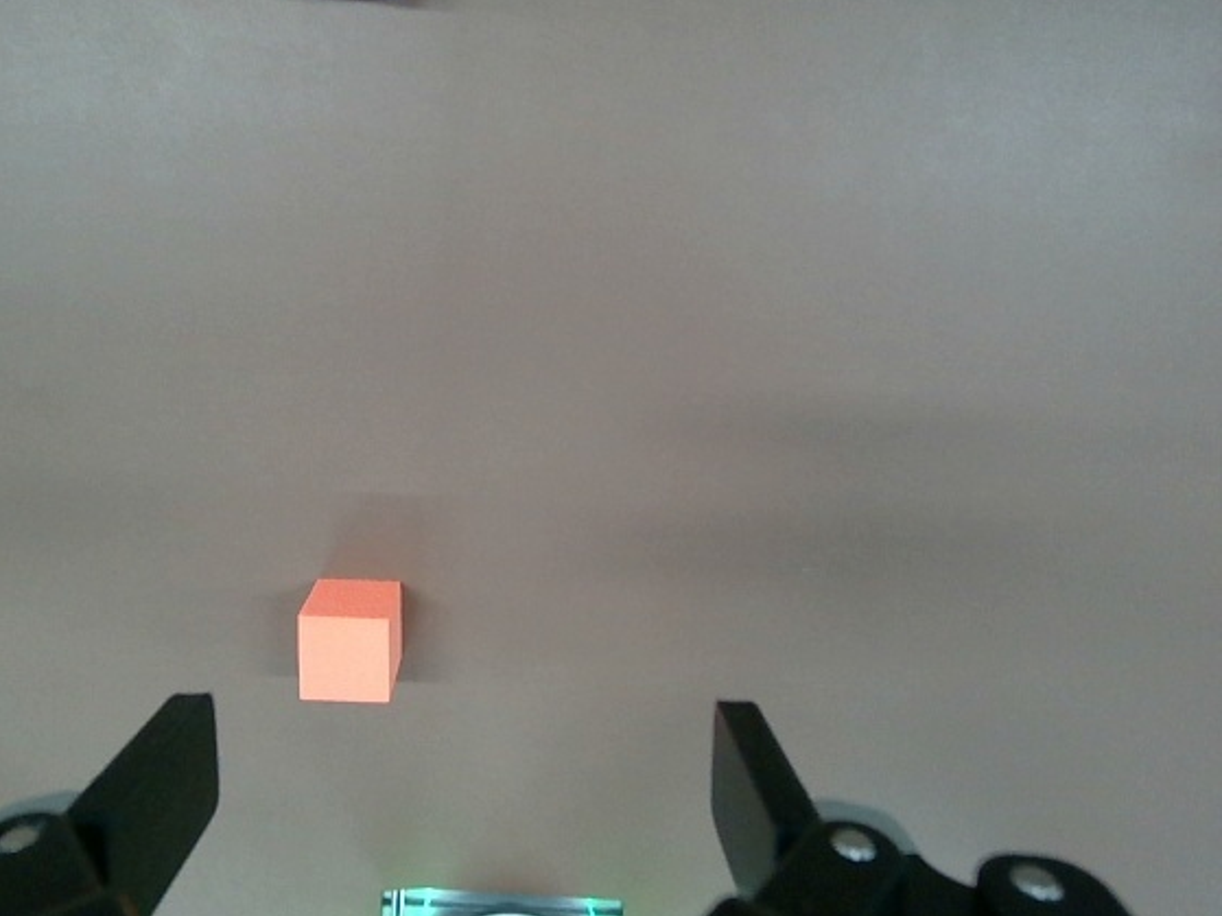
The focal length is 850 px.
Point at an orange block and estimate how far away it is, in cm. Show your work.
Position in the image: (350, 617)
Opposite edges: (347, 699), (351, 579)
Apparent size = √((351 - 347)² + (699 - 579)²) = 120 px
Physical size ≈ 8.2 cm
Distance = focal length × physical size / apparent size = 850 × 8.2 / 120 = 58.1 cm
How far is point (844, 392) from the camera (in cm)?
58.4
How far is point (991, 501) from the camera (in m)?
0.61
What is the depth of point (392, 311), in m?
0.57
